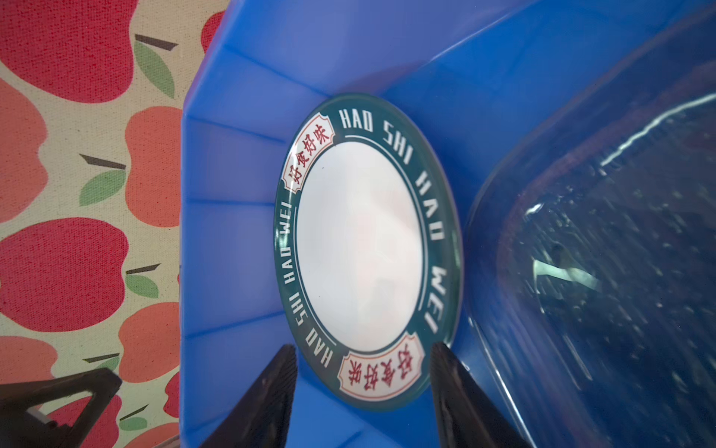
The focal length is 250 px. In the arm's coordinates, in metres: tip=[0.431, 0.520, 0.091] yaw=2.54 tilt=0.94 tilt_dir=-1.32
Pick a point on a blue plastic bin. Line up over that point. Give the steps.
Blue plastic bin: at (478, 67)
Spot straight below the gripper: (423, 328)
Error right in the image ≈ 0.026 m
Error up in the image ≈ 0.122 m
Image right, in the arm's axes = (cos(yaw), sin(yaw)) = (cos(2.54), sin(2.54)) = (-0.824, 0.566)
Image up, in the arm's axes = (-sin(yaw), cos(yaw)) = (-0.566, -0.824)
Move = error right * image right + error up * image up = 0.026 * (-0.824, 0.566) + 0.122 * (-0.566, -0.824) = (-0.090, -0.086) m
Target = tip + move = (0.431, 0.520) + (-0.090, -0.086) = (0.341, 0.434) m
Distance to move = sqrt((-0.090)^2 + (-0.086)^2) = 0.124 m
Already lined up (within 0.02 m)? 0.124 >= 0.02, so no
